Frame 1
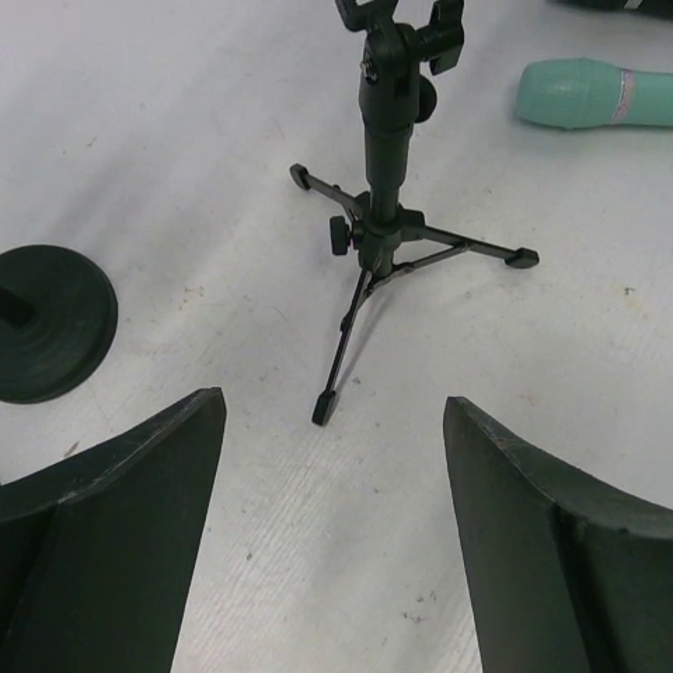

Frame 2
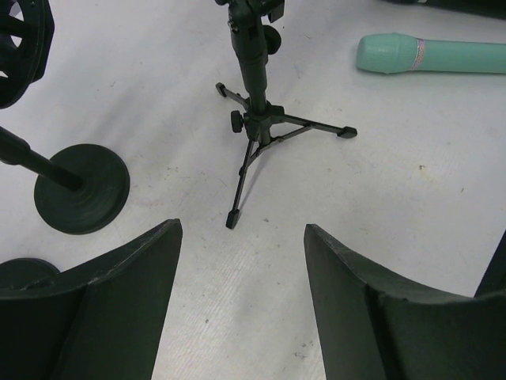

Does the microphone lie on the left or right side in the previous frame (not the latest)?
Right.

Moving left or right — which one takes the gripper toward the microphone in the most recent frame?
Right.

